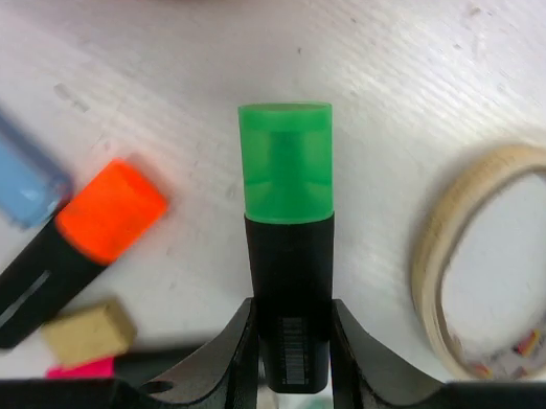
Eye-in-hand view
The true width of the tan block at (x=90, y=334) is 2 centimeters.
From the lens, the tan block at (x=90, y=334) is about 17 centimeters away.
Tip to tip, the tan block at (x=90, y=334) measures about 3 centimeters.
